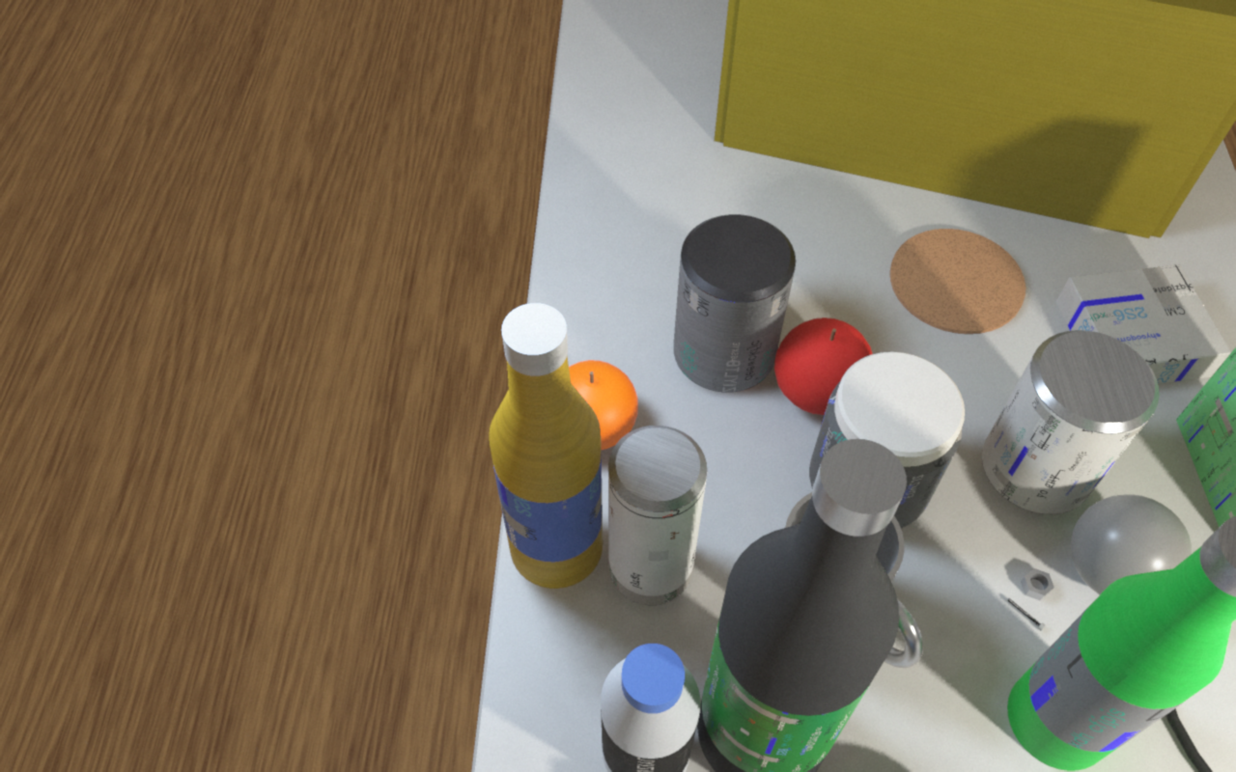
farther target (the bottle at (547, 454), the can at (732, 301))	The can
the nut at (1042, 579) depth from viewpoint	668 millimeters
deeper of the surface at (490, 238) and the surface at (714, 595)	The surface at (490, 238)
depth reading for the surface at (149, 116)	2025 millimeters
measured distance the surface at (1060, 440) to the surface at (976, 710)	167 millimeters
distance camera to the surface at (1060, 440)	628 millimeters
